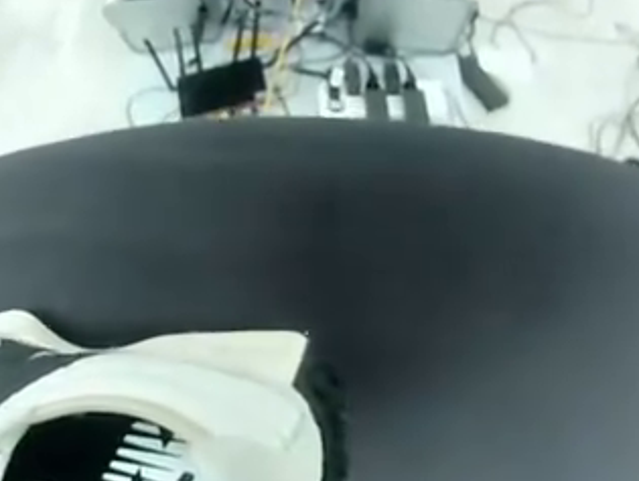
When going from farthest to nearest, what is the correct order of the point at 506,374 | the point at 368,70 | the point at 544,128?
the point at 544,128 > the point at 368,70 > the point at 506,374

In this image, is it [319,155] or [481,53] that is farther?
[481,53]

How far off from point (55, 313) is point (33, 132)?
1157mm

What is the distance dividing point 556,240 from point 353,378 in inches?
5.25

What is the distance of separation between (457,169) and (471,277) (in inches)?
2.21

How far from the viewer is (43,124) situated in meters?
1.051

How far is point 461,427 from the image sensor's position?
192mm

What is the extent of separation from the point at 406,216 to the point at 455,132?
0.057 meters

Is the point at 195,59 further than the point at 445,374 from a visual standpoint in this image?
Yes

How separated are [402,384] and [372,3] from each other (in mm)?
814

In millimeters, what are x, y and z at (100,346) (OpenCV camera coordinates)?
(-116, 52, 200)

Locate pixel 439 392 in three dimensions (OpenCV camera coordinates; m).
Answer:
(0.060, 0.072, 0.195)

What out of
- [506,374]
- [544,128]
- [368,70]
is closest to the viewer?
[506,374]

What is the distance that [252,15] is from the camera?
918 millimetres

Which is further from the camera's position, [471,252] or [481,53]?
[481,53]

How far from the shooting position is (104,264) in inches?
8.21

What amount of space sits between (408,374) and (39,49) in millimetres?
1505

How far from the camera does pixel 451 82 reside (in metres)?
0.933

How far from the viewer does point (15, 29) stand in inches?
44.89

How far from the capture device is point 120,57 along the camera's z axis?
107.3 centimetres

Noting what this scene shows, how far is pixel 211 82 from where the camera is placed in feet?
3.032

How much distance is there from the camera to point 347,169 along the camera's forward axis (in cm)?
21.6

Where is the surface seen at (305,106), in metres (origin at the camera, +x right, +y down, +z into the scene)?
(-0.026, -0.297, 0.913)
